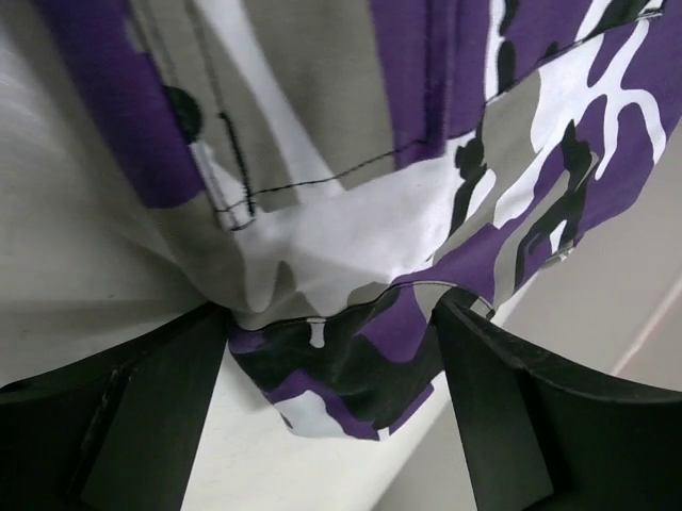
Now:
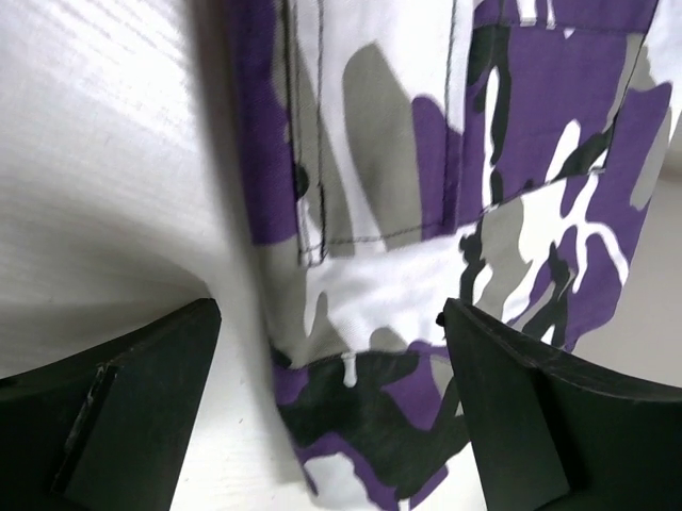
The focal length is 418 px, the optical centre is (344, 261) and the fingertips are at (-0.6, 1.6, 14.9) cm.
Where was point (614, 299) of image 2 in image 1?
[641, 183]
